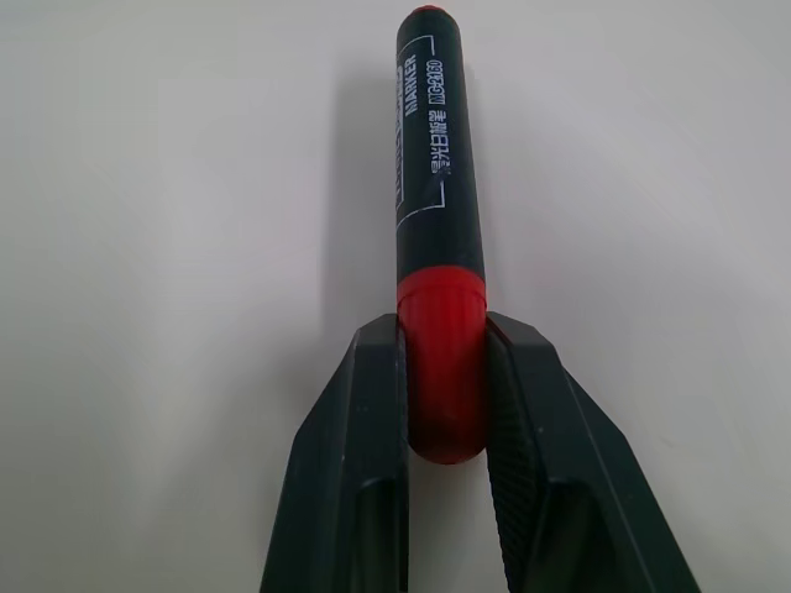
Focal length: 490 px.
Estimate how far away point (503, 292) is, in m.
0.110
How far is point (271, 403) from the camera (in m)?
0.101
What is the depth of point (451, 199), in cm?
9.8
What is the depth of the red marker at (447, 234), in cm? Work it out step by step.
True span ~ 1.7 cm
Edge pixels: (397, 235), (480, 234)
Span in pixels = sqrt((480 - 397)**2 + (235 - 234)**2) = 83 px
Depth = focal length * true span / span in pixels = 490 * 1.7 / 83 = 10.0 cm
